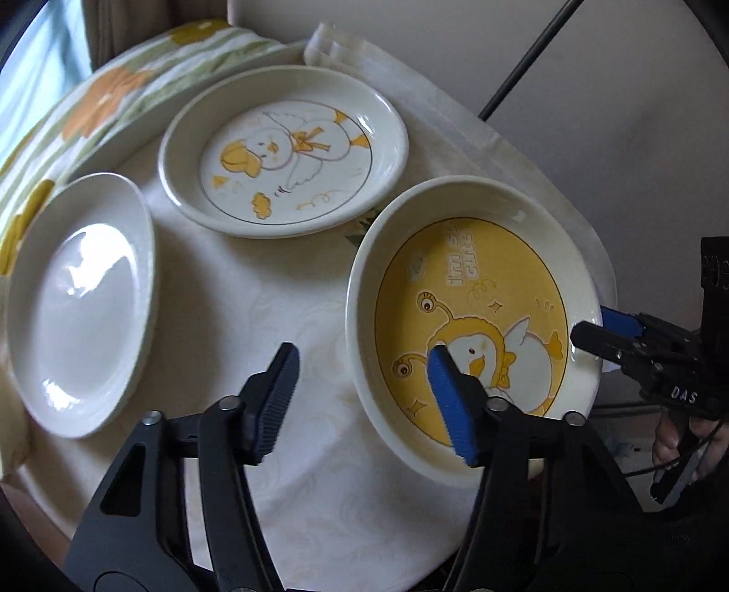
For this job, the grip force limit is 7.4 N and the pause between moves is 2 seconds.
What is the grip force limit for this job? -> The grip force limit is 7.4 N.
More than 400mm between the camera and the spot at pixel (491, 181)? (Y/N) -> N.
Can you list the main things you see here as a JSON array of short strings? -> ["plain white plate", "white plate with a cartoon duck", "yellow-centered dish with a cartoon duck", "pale tablecloth", "floral fabric", "black gripper fingers", "black device marked DAS", "hand"]
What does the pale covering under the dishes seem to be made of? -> It looks like it is made of fabric or a similar soft sheet material.
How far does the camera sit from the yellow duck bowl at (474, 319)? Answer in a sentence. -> The depth of the yellow duck bowl at (474, 319) is 169mm.
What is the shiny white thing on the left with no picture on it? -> A plain white plate
